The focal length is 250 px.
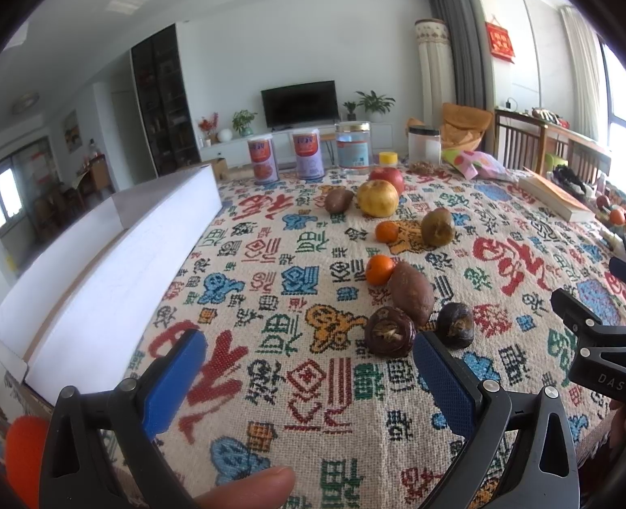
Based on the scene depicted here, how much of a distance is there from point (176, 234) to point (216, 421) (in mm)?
267

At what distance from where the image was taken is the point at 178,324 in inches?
9.44

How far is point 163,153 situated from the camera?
9.171 feet

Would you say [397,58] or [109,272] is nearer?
[109,272]

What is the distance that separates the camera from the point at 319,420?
15.0cm

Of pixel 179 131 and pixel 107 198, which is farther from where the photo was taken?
pixel 179 131

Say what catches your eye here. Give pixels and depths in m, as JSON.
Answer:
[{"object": "red apple", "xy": [387, 178], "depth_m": 0.402}, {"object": "yellow pear", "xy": [378, 198], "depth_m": 0.356}, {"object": "greenish-brown fruit", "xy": [437, 226], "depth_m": 0.280}, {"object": "yellow-lidded pot", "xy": [387, 159], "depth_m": 0.548}, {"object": "brown sweet potato", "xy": [411, 293], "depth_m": 0.194}, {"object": "white box", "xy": [121, 251], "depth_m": 0.210}]

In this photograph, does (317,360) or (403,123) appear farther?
(403,123)

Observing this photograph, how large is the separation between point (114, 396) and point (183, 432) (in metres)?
0.137

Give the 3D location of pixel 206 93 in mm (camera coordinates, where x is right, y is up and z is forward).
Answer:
(-1323, 2027, 2454)

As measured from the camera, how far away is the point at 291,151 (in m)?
2.718

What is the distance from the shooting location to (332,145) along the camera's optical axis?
2542 millimetres

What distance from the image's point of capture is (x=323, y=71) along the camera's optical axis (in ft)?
7.543

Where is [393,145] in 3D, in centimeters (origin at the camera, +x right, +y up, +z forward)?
(93.8, 126.6, 260.7)

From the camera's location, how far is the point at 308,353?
0.200 metres

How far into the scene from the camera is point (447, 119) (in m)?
1.923

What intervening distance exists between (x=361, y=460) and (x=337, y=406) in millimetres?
46

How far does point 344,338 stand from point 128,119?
15.389ft
